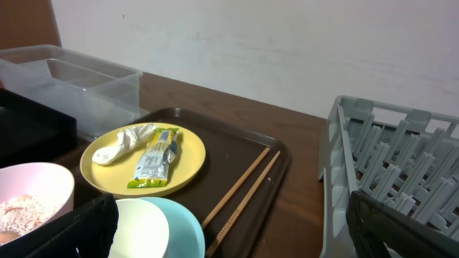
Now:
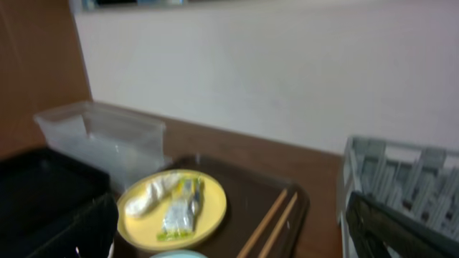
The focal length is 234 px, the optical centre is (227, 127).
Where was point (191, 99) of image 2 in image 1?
[173, 53]
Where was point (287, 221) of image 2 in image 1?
[268, 176]
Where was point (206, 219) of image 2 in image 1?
[183, 170]
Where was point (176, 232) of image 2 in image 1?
[148, 179]
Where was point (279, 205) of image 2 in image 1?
[261, 160]
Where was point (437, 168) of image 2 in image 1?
[419, 132]
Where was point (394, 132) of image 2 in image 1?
[381, 97]
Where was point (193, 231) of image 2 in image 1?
[168, 179]
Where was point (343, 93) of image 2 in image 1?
[335, 53]
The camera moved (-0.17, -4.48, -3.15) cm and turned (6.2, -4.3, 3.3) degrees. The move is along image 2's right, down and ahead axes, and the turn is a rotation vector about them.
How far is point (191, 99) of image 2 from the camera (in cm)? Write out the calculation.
Match in image 1: (173, 53)
Lens distortion: small
Without the rotation = (173, 53) rotated by (-6.2, 4.3, -3.3) degrees = (189, 83)
Shift in y = 83 − 99 = -16 px
Pixels from centre = 83 − 127 = -44 px
Depth = (focal length × move down − pixels from centre × move ahead) ÷ shift = (234 × (-4.48) − (-44) × (-3.15)) ÷ (-16) = (-1048.32 − 138.6) ÷ (-16) = -1186.92 ÷ (-16) = 74.2 cm
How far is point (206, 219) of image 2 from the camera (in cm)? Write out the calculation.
Match in image 1: (183, 170)
Lens distortion: small
Without the rotation = (183, 170) rotated by (-6.2, 4.3, -3.3) degrees = (203, 198)
Shift in y = 198 − 219 = -21 px
Pixels from centre = 198 − 127 = 71 px
Depth = (focal length × move down − pixels from centre × move ahead) ÷ shift = (234 × (-4.48) − 71 × (-3.15)) ÷ (-21) = (-1048.32 − (-223.65)) ÷ (-21) = -824.67 ÷ (-21) = 39.3 cm
